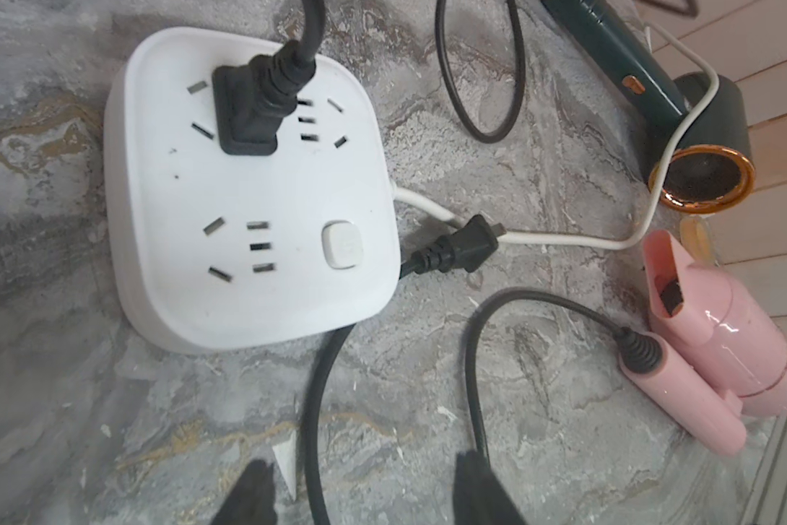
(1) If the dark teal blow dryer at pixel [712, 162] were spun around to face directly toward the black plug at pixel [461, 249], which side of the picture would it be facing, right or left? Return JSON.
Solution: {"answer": "left"}
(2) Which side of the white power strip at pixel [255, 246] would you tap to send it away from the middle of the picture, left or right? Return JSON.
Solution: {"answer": "right"}
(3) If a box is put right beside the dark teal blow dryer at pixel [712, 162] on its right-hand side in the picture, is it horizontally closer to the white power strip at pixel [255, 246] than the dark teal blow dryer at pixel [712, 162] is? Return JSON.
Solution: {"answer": "no"}
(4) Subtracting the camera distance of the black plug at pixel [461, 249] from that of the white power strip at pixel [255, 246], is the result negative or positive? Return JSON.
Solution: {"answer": "negative"}
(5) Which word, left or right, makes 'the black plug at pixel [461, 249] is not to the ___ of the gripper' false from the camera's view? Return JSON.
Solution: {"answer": "right"}
